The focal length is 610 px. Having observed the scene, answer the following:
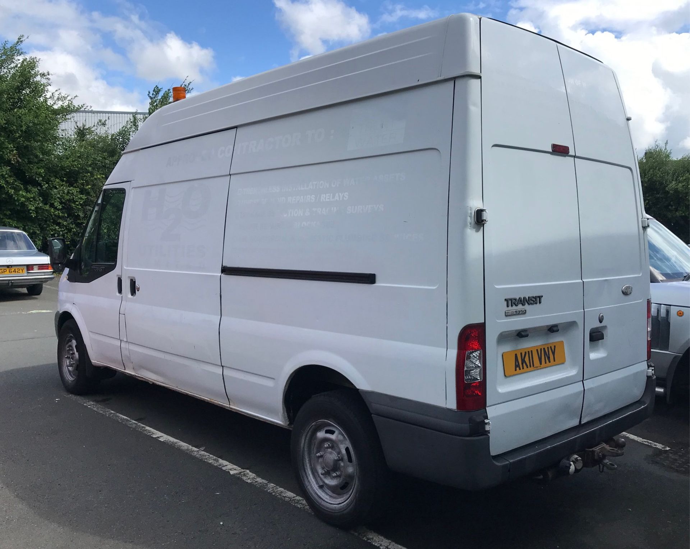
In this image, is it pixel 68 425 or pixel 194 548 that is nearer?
pixel 194 548

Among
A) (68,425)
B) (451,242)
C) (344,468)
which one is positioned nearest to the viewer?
(451,242)

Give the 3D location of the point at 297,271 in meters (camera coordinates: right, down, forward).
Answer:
(-0.30, -0.02, 3.75)

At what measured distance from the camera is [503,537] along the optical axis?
3.48 metres

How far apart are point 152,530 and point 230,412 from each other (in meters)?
2.26

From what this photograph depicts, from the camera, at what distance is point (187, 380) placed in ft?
15.6

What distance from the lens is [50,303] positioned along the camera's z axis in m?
14.5

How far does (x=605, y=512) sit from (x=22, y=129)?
67.3 feet

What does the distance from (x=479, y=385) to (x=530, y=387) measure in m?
0.41

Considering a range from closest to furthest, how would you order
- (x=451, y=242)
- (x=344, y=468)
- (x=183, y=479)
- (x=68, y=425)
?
(x=451, y=242)
(x=344, y=468)
(x=183, y=479)
(x=68, y=425)

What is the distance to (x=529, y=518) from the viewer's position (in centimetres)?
370

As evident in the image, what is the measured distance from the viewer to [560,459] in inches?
130

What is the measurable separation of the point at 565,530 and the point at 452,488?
74 centimetres

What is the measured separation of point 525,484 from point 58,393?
4911mm

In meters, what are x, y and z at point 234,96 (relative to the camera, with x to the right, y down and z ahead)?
(-0.80, -1.28, 4.36)

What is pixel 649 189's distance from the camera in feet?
107

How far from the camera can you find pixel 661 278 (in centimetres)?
568

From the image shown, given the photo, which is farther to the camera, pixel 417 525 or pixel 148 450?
pixel 148 450

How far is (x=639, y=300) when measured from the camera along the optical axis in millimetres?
3988

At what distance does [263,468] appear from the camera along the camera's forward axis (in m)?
4.46

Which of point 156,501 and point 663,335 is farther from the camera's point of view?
point 663,335

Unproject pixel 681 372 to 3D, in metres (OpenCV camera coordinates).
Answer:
(3.05, 0.88, 5.48)

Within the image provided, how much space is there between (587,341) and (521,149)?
121 cm
